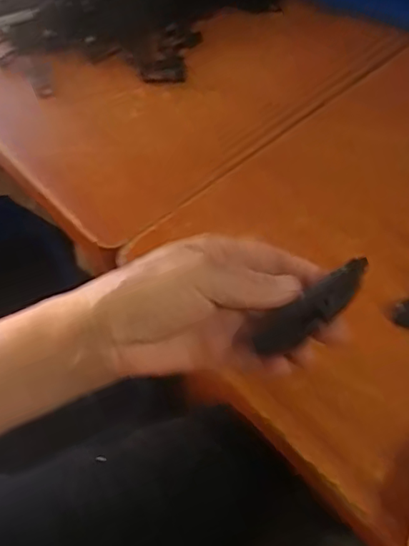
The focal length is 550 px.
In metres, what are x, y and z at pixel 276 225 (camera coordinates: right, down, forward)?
(0.056, -0.034, 0.438)

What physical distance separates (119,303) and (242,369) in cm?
10.1

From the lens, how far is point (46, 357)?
0.30m

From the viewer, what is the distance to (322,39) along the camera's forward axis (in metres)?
0.57

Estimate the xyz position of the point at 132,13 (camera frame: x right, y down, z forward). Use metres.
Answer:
(-0.064, -0.225, 0.541)

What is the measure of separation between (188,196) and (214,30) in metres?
0.20

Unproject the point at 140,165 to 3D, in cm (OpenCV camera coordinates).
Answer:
(-5.2, -8.3, 46.9)

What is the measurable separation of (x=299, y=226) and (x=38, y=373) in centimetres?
23.3

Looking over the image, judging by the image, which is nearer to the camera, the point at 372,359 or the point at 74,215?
the point at 372,359

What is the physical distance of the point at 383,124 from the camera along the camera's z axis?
0.50 meters

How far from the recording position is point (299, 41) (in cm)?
56.4

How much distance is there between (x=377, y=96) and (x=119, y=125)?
0.23 meters

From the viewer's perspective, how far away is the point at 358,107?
0.51 metres

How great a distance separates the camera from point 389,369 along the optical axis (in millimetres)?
377

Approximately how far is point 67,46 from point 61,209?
0.18 meters

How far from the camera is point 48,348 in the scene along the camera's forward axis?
30.3 cm

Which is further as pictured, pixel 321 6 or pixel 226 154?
pixel 321 6

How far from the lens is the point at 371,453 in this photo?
344 mm

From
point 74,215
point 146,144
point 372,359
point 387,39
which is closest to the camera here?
point 372,359

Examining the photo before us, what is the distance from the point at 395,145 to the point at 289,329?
242mm

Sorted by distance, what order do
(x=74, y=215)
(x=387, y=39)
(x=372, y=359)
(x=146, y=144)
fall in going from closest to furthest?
(x=372, y=359), (x=74, y=215), (x=146, y=144), (x=387, y=39)

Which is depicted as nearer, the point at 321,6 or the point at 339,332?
the point at 339,332

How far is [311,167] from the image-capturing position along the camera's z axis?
1.562 ft
